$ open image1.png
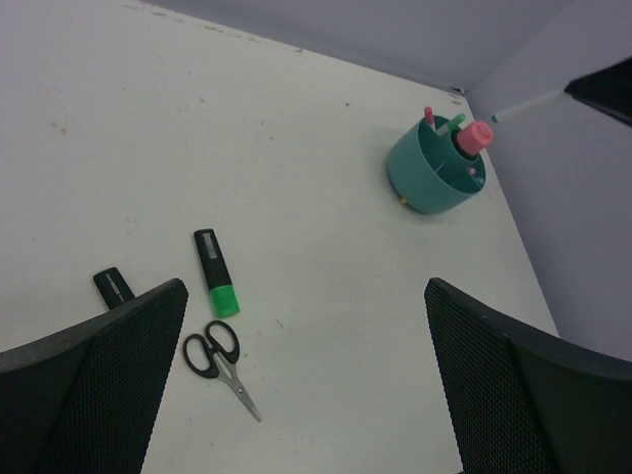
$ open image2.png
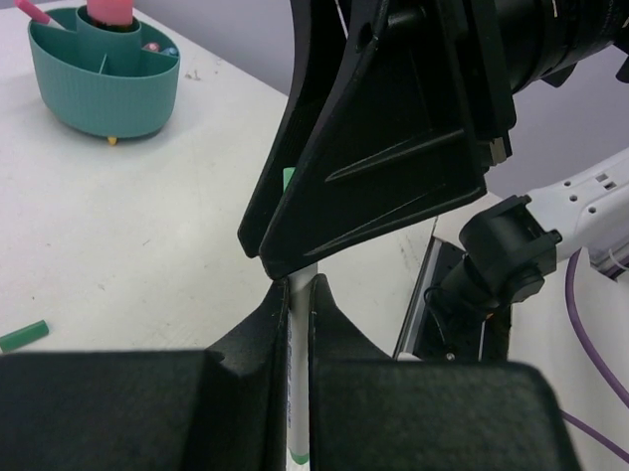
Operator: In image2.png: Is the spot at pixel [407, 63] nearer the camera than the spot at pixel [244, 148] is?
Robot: Yes
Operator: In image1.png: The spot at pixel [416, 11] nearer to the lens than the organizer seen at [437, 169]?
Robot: No
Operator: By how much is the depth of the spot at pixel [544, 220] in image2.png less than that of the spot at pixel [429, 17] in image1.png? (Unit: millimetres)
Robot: 384 millimetres
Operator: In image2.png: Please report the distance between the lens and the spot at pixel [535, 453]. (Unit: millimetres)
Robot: 29 millimetres
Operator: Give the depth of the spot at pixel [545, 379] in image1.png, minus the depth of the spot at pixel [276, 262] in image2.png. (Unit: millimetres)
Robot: -61 millimetres
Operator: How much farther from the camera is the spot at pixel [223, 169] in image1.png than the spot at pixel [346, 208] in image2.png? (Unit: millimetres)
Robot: 392 millimetres
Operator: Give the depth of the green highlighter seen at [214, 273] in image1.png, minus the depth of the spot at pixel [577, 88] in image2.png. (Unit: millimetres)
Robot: -93 millimetres
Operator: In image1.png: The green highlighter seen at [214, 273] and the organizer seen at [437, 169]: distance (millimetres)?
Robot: 380 millimetres
